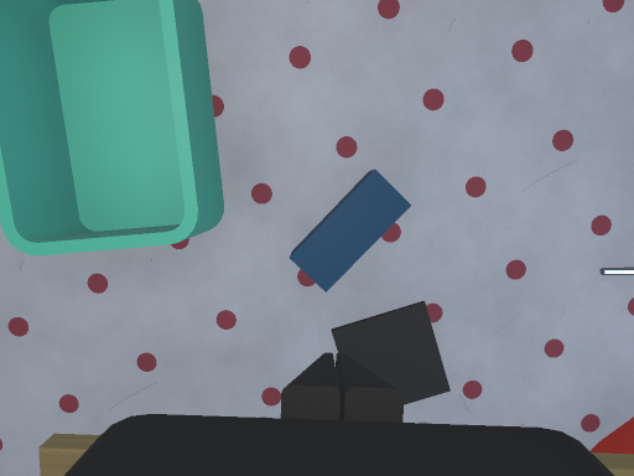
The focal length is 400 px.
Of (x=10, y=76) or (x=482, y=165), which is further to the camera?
(x=482, y=165)

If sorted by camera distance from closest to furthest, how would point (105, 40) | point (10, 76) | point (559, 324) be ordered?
point (10, 76)
point (105, 40)
point (559, 324)

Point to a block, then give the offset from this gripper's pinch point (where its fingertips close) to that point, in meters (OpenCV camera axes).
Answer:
(349, 229), offset (0.011, -0.052, 0.060)

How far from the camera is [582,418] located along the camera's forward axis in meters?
0.239

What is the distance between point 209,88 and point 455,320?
18.8cm

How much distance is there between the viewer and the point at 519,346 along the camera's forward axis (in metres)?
0.233

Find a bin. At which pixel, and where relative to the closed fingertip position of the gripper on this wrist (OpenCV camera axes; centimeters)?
[105,125], offset (-11.9, -10.8, 7.1)

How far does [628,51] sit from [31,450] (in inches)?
16.04

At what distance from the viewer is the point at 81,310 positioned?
22.8 centimetres

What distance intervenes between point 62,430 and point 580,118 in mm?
346

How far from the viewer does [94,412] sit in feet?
0.772

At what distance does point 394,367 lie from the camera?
0.231 m

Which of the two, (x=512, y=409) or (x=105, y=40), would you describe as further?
(x=512, y=409)

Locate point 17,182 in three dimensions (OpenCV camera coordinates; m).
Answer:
(-0.131, -0.024, 0.175)

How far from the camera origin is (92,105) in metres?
0.212

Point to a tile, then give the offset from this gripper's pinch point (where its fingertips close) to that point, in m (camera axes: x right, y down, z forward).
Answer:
(398, 350), offset (0.041, 0.017, 0.087)

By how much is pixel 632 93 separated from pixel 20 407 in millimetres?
389

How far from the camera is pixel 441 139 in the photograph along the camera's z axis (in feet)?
0.717

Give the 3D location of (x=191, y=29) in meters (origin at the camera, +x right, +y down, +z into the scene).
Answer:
(-0.058, -0.097, 0.185)

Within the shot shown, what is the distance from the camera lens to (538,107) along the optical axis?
21.7cm
